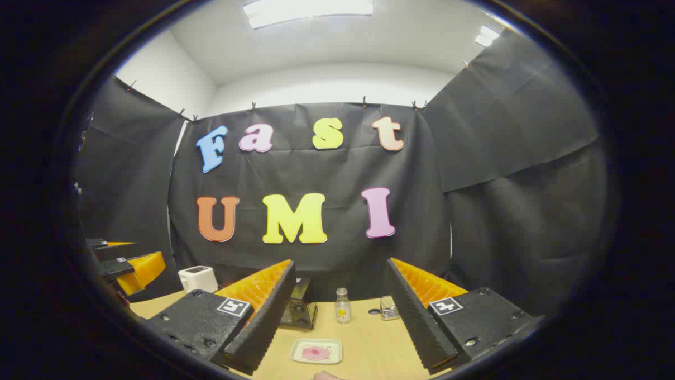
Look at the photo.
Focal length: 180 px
The vector from the surface at <302, 201> to the surface at <478, 161> has a length of 38.2 inches.
The camera is separated from the surface at <362, 85> by 59.9 inches.
The distance separating the surface at <339, 173> and the surface at <440, 251> is roughly 31.1 inches.
The estimated depth of the surface at <248, 170> from the camera is 39.0 inches.
The distance from the surface at <362, 85> to the surface at <248, 170> is 55.6 inches.
Along the camera's viewing axis, the surface at <377, 253> is 35.3 inches out.
